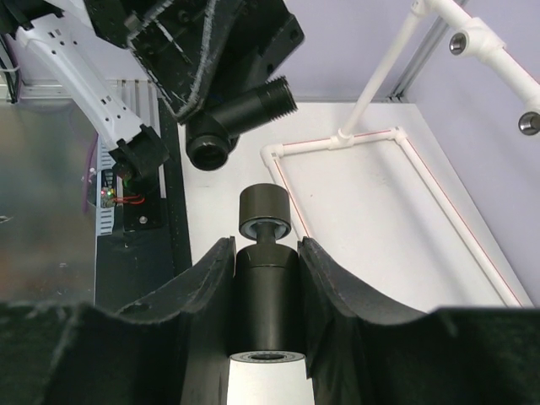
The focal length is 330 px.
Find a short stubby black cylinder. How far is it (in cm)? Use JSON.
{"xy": [267, 332], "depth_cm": 11.1}
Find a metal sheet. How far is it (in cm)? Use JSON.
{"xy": [47, 242], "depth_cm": 56.3}
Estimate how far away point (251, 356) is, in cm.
11.7
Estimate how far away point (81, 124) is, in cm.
70.5
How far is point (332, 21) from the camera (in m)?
0.771
